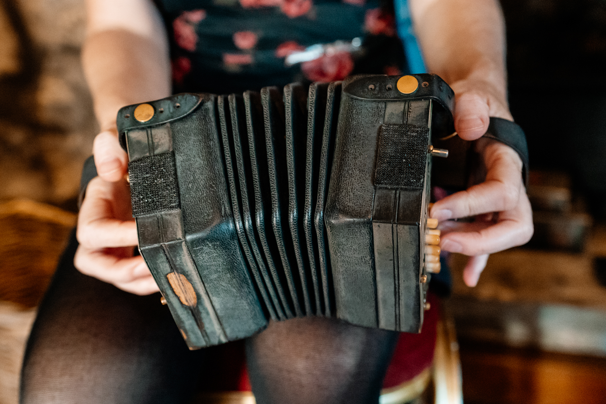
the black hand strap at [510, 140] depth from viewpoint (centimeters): 36
